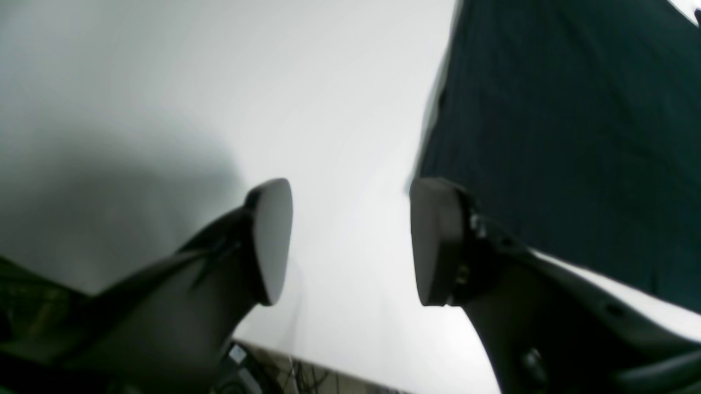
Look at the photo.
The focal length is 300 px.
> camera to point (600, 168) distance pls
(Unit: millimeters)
280
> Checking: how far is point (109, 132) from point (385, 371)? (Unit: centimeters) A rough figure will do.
25
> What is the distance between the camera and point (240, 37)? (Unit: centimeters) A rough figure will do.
23
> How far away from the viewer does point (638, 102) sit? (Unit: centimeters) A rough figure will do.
30
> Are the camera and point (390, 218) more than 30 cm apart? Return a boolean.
False
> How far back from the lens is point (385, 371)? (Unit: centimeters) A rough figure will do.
21
